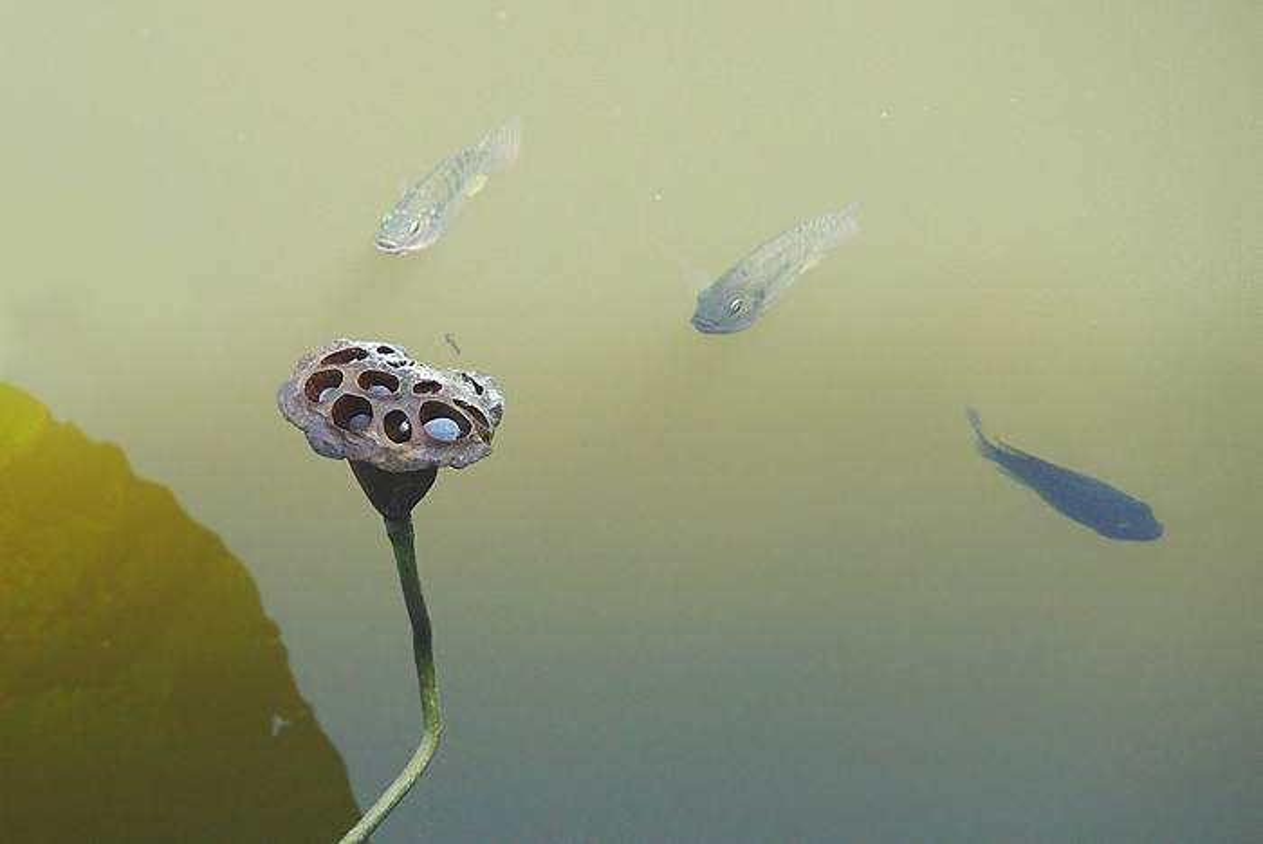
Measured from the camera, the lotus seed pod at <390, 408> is 54 cm away.
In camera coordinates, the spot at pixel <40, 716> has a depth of 81 cm.
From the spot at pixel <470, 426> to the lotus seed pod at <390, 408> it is 3 cm.
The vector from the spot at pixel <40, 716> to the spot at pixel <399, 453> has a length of 39 cm.
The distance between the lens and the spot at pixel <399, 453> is 54 cm.
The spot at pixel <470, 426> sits 55 cm from the camera.
